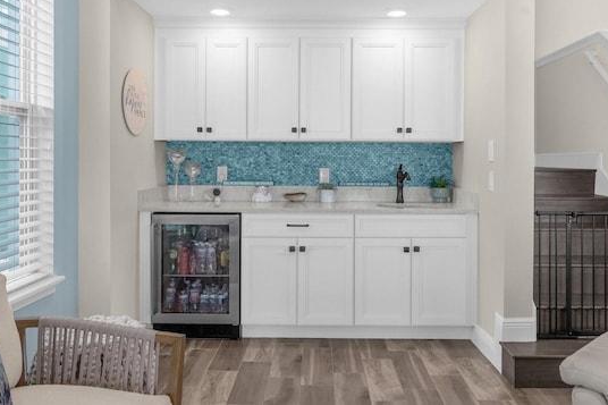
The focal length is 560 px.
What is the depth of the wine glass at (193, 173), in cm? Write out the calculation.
Edge pixels: (192, 160), (192, 184)
True size ≈ 18.6 cm
Apparent size = 184 − 160 = 24 px
Depth = focal length × true size ÷ apparent size = 560 × 18.6 ÷ 24 = 434.0 cm
